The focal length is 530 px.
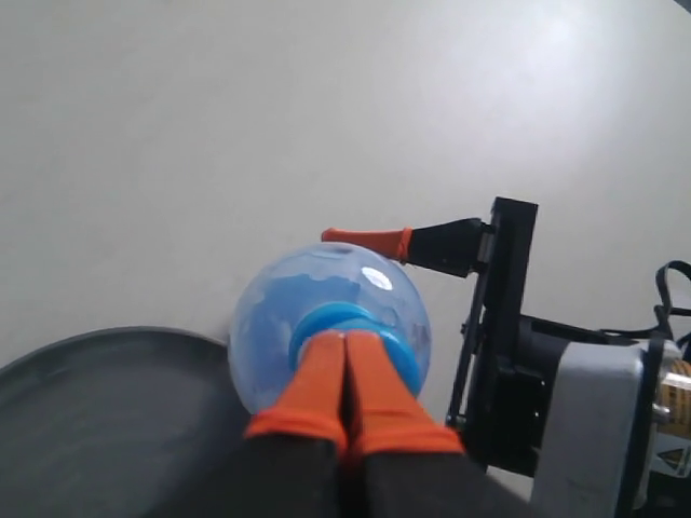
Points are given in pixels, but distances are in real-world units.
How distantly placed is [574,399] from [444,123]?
345 millimetres

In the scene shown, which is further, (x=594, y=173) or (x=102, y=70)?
(x=594, y=173)

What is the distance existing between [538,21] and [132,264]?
482 mm

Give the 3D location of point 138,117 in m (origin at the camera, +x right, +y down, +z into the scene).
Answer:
(-0.160, -0.092, 0.419)

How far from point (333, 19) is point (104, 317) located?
0.334 meters

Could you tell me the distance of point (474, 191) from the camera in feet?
1.552

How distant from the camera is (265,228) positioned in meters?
0.410

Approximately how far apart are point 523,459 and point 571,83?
44.7 centimetres

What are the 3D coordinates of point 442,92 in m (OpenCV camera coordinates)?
(0.094, -0.135, 0.506)

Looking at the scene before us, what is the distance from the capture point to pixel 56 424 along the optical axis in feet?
1.066

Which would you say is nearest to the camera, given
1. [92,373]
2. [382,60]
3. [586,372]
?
[586,372]

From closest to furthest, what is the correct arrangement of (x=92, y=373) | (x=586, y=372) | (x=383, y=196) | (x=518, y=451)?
(x=586, y=372), (x=518, y=451), (x=92, y=373), (x=383, y=196)

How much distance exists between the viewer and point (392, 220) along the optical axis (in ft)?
1.447

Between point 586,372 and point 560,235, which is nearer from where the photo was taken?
point 586,372

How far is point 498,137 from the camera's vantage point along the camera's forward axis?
50.2cm

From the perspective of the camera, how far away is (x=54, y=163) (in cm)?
38.8

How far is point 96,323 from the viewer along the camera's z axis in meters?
0.355

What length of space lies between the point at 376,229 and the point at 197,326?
15.9cm

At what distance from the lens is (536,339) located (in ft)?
0.751

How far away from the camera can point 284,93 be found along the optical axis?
461 mm

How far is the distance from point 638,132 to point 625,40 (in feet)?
0.404

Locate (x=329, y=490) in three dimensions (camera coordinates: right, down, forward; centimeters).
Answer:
(-0.2, 3.1, 6.4)

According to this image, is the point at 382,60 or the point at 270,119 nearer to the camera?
the point at 270,119
